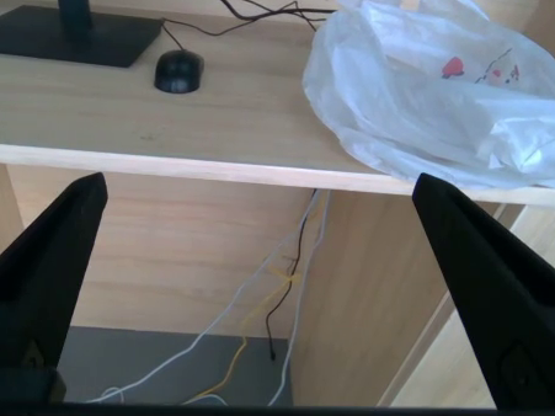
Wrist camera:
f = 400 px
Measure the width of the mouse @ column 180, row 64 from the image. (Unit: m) 0.052 meters
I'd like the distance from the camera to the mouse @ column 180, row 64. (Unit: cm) Looks like 46.1 centimeters.
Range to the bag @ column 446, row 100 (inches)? Roughly 11.0 inches.
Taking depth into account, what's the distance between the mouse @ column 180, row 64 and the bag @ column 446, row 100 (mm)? 291 millimeters
